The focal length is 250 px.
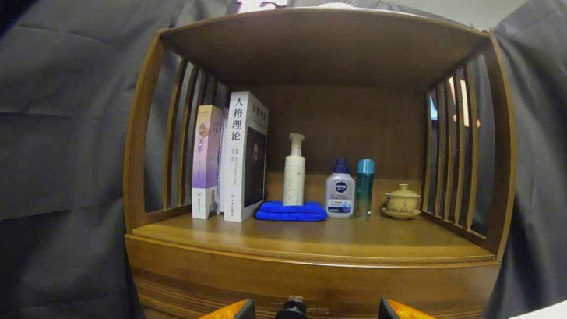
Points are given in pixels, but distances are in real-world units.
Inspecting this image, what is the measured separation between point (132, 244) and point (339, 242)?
12.53 inches

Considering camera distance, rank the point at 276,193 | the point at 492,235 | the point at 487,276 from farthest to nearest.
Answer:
the point at 276,193 > the point at 492,235 > the point at 487,276

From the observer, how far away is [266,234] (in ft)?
1.218

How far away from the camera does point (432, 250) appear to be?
27.6 centimetres

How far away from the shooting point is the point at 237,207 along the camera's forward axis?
447 mm

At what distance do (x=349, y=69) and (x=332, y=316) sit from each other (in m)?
0.545

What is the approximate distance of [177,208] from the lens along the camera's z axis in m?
0.466

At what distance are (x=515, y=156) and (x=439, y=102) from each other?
1.023 feet

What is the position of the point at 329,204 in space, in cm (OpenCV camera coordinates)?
(9.4, 10.6, 51.3)

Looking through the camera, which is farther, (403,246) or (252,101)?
(252,101)

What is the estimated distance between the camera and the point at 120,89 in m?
0.848

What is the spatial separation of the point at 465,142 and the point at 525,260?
28.79 inches

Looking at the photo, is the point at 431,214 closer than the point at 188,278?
No

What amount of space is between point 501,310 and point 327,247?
0.953 metres

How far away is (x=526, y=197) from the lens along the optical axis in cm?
64.5

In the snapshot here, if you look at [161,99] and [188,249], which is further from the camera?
[161,99]

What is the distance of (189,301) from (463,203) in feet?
1.638

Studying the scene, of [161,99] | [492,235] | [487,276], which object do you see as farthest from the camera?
[161,99]

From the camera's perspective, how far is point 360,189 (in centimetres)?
52.3

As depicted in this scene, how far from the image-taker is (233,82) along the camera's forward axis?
655 millimetres

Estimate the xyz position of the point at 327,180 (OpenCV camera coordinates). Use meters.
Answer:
(0.091, 0.049, 0.522)

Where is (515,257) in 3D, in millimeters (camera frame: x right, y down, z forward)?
(893, 390, 602)

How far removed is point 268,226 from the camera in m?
0.418
